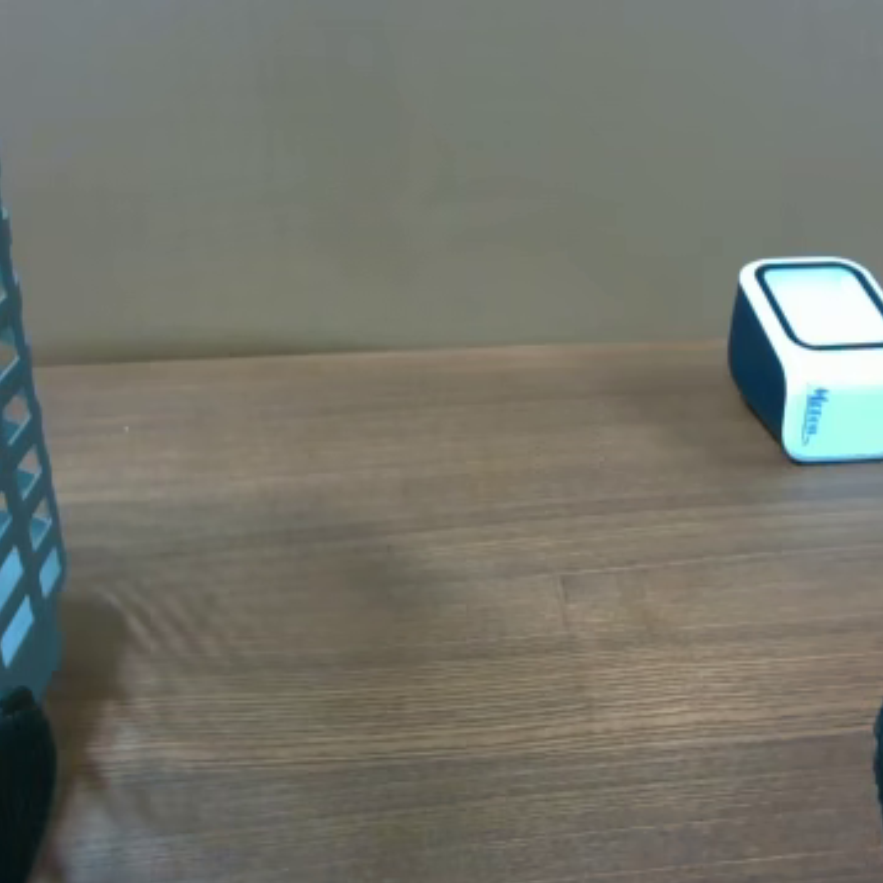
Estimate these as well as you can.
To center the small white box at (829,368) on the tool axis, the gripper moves 20.1 cm right and 8.7 cm down.
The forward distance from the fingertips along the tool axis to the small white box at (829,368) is 35.3 cm.
